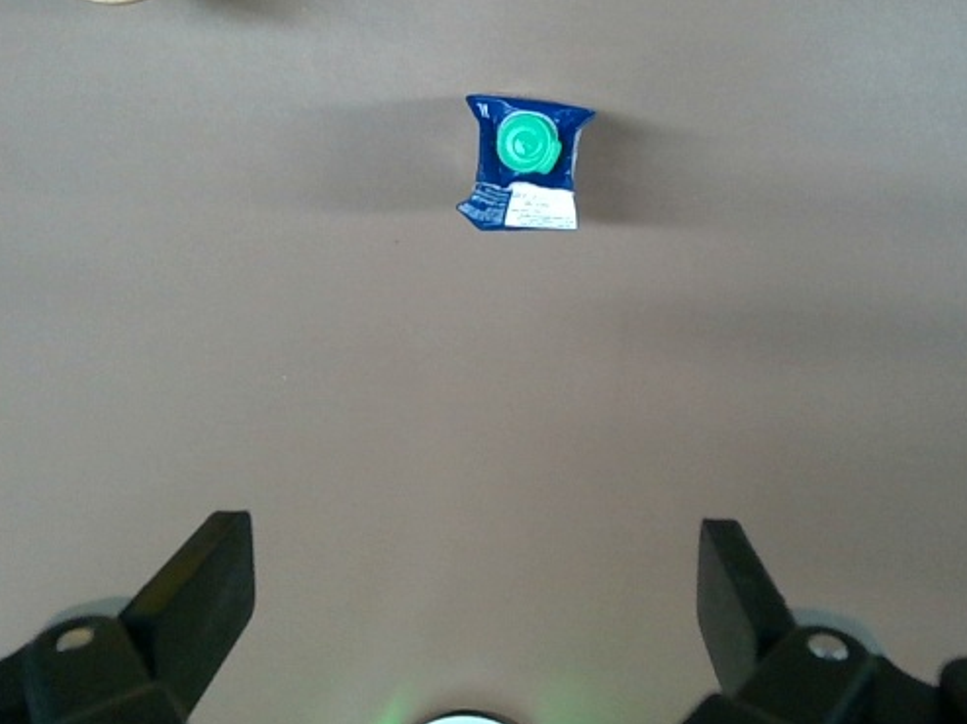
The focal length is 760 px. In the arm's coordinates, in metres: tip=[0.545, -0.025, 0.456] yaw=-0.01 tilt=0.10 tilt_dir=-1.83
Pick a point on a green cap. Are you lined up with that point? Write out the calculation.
Green cap: at (529, 147)
Going straight down, the gripper lands at: (525, 245)
Error right in the picture ≈ 0.009 m
Error up in the picture ≈ 0.082 m
Picture right, in the arm's axes = (cos(yaw), sin(yaw)) = (cos(-0.01), sin(-0.01)) = (1.000, -0.010)
Picture up, in the arm's axes = (-sin(yaw), cos(yaw)) = (0.010, 1.000)
Move = error right * picture right + error up * picture up = 0.009 * (1.000, -0.010) + 0.082 * (0.010, 1.000) = (0.010, 0.082) m
Target = tip + move = (0.545, -0.025) + (0.010, 0.082) = (0.555, 0.057) m
Distance to move = sqrt(0.010^2 + 0.082^2) = 0.083 m
Lined up (within 0.02 m)? 0.083 >= 0.02, so no
